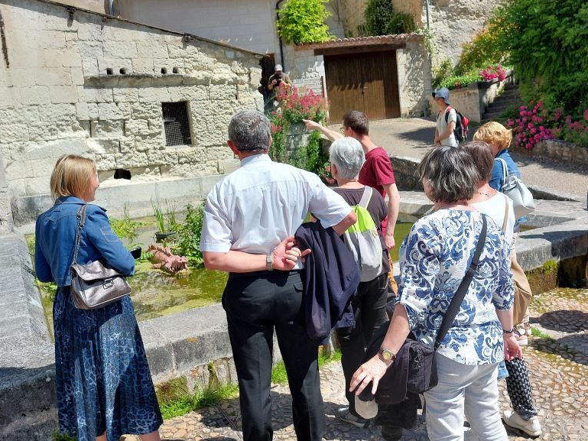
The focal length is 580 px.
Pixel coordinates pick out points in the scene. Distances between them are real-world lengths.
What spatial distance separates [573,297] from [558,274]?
33 centimetres

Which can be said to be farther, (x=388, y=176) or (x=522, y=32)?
(x=522, y=32)

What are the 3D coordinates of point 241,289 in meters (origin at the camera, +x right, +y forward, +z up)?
(-0.22, 2.44, -0.29)

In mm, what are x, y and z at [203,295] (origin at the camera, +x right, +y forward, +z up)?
(-938, 6071, -777)

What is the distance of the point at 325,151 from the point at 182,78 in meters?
3.38

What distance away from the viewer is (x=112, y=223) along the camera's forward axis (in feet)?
32.2

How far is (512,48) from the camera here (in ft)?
40.8

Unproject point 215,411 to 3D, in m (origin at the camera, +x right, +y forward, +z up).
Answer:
(-0.44, 3.26, -1.07)

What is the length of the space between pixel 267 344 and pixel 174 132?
1063 cm

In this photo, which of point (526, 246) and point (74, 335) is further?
point (526, 246)

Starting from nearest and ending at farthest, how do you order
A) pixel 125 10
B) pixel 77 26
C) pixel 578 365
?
pixel 578 365
pixel 77 26
pixel 125 10

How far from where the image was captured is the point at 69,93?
1122 cm

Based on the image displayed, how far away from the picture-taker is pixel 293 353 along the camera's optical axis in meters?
2.50

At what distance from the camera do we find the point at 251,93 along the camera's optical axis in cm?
1298

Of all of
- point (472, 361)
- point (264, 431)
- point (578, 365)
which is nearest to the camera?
point (472, 361)

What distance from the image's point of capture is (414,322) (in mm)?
2081

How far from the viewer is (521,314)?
2895 millimetres

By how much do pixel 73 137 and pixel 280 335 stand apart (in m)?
10.0

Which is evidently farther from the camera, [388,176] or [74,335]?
[388,176]

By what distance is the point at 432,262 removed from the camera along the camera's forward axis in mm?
2033

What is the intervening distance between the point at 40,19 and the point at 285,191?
10078mm

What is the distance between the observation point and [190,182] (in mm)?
12404

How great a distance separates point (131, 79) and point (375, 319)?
999 centimetres
